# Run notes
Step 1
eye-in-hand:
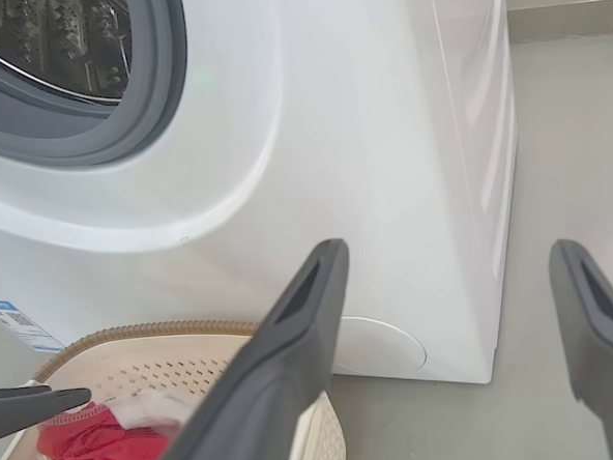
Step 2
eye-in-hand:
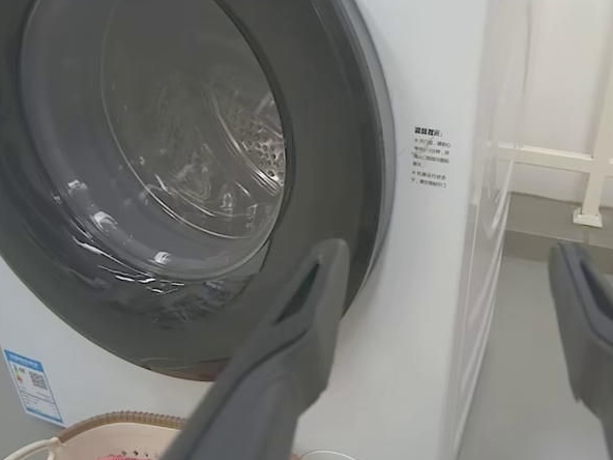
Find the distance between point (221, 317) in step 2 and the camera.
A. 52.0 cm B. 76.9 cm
A.
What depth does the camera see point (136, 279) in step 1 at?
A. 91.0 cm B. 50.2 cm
B.
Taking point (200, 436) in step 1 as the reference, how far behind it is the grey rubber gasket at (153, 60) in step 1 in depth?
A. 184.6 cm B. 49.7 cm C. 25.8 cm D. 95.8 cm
C.
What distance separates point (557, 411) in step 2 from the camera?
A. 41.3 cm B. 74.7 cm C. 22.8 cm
B.
